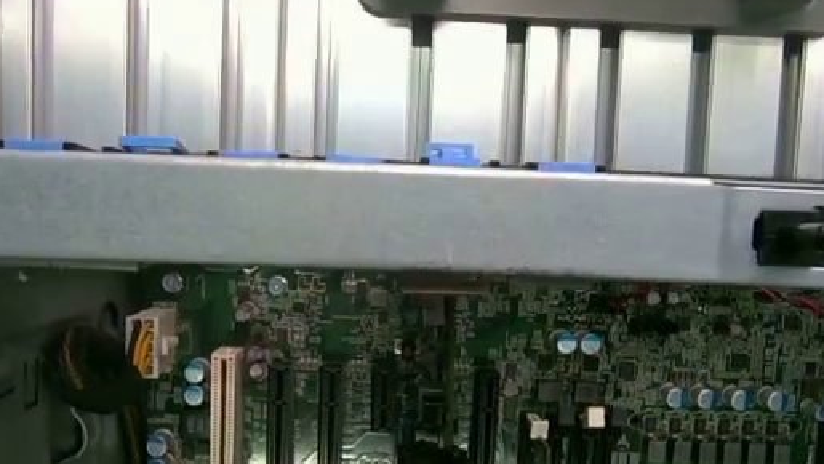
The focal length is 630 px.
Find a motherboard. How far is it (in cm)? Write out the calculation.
Position in the image: (656, 408)
Edge pixels: (148, 410), (818, 440)
Apparent span = √((818 - 148)² + (440 - 410)²) = 671 px
True span ≈ 27.4 cm
Depth = focal length · true span / apparent span = 630 · 27.4 / 671 = 25.7 cm
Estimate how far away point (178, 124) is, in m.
0.26
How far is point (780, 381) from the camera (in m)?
0.26
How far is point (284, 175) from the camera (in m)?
0.10
